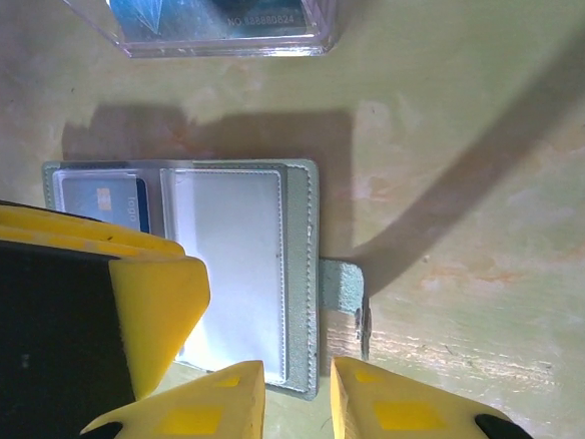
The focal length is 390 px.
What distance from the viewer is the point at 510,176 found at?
13.2 cm

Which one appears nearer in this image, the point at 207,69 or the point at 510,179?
the point at 510,179

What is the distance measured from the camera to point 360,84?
0.483 feet

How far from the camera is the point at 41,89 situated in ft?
0.701

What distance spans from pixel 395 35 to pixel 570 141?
68mm

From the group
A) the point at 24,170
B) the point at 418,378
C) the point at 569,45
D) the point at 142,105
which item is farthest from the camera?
the point at 24,170

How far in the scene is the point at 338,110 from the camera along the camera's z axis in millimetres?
152

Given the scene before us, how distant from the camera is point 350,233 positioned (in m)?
0.157

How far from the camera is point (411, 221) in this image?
14.7 centimetres

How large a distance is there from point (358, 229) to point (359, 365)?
78 mm

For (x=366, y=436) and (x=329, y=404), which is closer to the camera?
(x=366, y=436)

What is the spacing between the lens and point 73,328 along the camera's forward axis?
0.081 m

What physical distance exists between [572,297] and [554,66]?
76 millimetres

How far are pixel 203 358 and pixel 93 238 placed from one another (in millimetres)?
89

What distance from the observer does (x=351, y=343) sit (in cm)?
16.4

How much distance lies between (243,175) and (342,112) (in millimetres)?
47

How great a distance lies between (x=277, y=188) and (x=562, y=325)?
113mm

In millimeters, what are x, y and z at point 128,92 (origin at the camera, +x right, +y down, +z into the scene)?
(-80, -62, 190)

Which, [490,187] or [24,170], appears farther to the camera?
[24,170]

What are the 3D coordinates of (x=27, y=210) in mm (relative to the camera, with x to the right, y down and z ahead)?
(-88, -3, 128)

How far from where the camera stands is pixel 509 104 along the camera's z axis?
5.09 inches

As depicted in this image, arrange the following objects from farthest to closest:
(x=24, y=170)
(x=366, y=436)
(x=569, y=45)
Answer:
(x=24, y=170)
(x=569, y=45)
(x=366, y=436)

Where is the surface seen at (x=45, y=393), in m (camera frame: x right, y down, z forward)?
(-0.052, 0.036, 0.080)
